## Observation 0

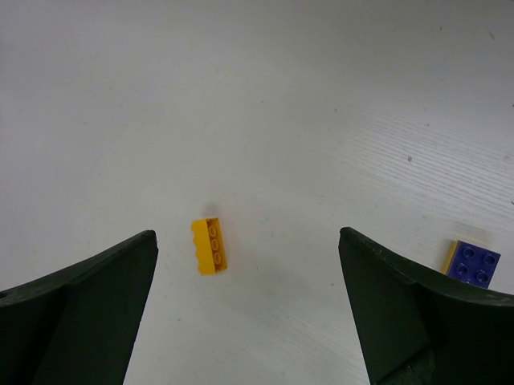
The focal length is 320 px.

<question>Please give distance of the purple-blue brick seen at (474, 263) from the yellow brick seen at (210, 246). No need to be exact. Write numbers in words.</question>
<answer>twenty-six centimetres</answer>
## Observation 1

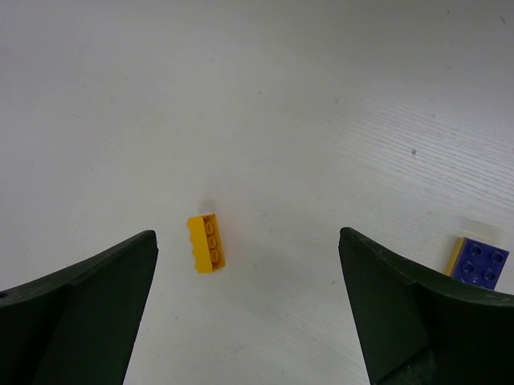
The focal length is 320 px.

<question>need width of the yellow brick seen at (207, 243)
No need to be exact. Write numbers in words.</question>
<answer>four centimetres</answer>
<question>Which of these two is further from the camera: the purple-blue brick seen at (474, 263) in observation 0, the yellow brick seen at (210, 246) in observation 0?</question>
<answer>the yellow brick</answer>
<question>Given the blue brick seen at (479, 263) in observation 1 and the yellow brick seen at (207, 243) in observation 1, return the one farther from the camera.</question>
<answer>the yellow brick</answer>
